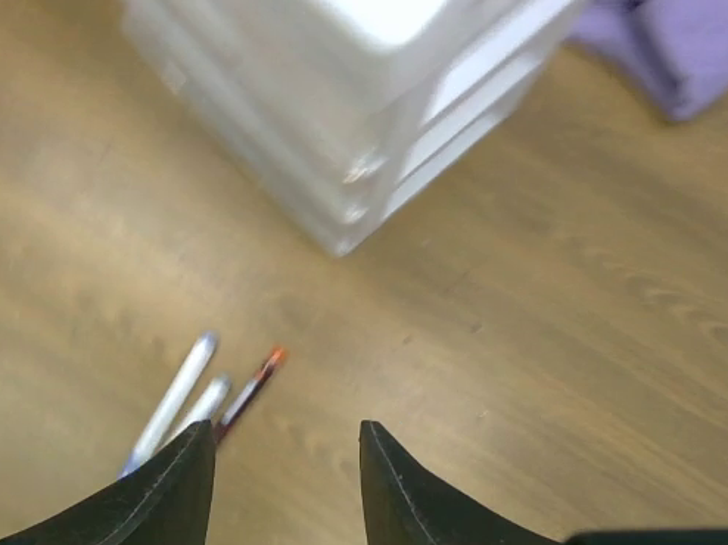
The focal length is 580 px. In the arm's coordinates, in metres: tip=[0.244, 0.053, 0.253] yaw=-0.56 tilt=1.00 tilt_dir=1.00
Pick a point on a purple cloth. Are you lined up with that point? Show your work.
Purple cloth: at (686, 50)
Where the gripper would land if lowered straight down: (293, 433)
Error right in the image: about 0.260 m
Error up in the image: about 0.246 m
Image right, in the arm's axes = (cos(yaw), sin(yaw)) = (cos(-0.56), sin(-0.56)) = (0.847, -0.531)
Image up, in the arm's axes = (-sin(yaw), cos(yaw)) = (0.531, 0.847)
Move = error right * image right + error up * image up = 0.260 * (0.847, -0.531) + 0.246 * (0.531, 0.847) = (0.351, 0.070) m
New position = tip + move = (0.244, 0.053) + (0.351, 0.070) = (0.595, 0.123) m
Distance to move = sqrt(0.351^2 + 0.070^2) = 0.358 m
Lined up (within 0.02 m)? 0.358 >= 0.02, so no
